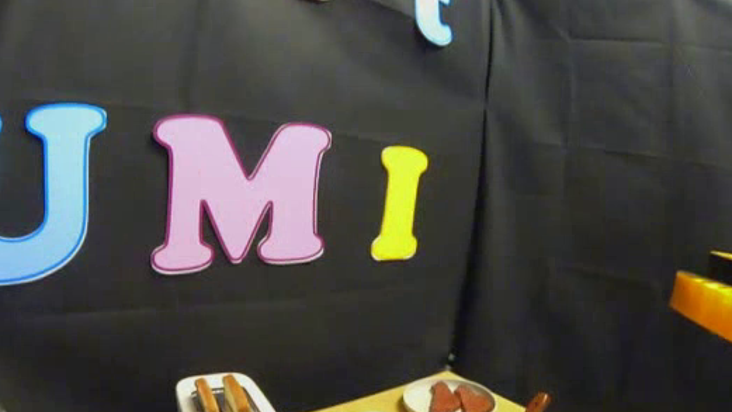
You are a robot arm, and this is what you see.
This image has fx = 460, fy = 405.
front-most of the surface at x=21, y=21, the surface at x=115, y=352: the surface at x=21, y=21
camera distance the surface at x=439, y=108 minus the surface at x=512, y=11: -173mm
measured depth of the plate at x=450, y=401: 859mm
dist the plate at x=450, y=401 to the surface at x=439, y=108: 798mm
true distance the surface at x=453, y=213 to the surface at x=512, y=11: 802mm
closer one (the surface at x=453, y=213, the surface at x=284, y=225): the surface at x=284, y=225
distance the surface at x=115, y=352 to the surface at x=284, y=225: 411mm
